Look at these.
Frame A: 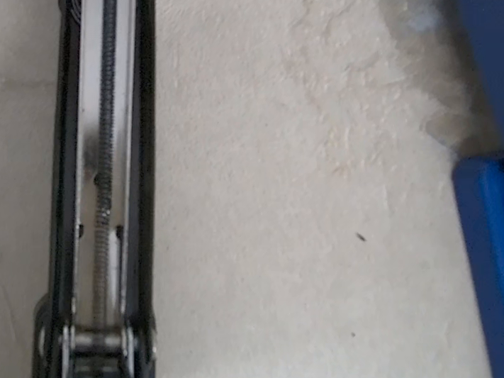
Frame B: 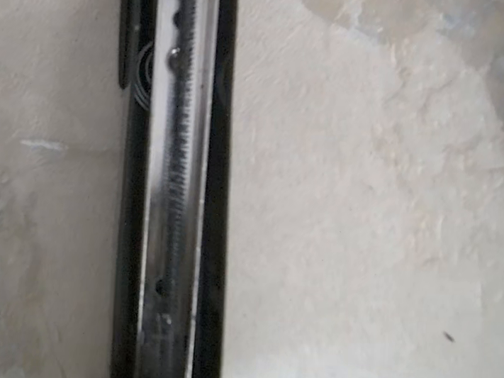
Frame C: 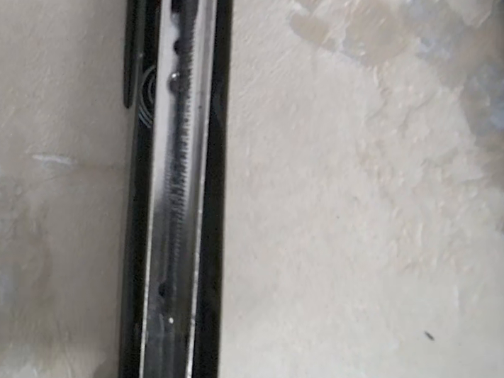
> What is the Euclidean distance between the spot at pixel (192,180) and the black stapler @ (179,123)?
approximately 14 millimeters
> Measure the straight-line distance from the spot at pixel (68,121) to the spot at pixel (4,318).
approximately 56 millimeters
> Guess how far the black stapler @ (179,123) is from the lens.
approximately 117 millimeters
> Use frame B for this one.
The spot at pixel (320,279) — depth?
approximately 138 millimeters
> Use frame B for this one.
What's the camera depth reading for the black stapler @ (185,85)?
approximately 106 millimeters
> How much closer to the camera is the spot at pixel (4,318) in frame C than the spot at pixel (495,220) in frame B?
28 millimeters
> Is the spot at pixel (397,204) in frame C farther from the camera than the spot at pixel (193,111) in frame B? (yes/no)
yes
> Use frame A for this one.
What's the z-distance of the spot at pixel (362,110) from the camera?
approximately 153 millimeters
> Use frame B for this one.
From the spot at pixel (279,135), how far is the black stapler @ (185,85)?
approximately 36 millimeters
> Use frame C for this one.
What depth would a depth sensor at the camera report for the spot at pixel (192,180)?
approximately 118 millimeters
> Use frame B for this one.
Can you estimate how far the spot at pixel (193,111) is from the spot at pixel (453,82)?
approximately 75 millimeters
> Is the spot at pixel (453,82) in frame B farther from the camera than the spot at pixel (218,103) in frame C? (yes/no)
yes
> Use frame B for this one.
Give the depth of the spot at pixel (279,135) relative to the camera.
approximately 134 millimeters
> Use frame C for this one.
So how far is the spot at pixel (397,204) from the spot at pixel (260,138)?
approximately 42 millimeters
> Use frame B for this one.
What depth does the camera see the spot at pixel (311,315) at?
approximately 137 millimeters
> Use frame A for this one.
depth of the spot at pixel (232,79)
approximately 141 millimeters
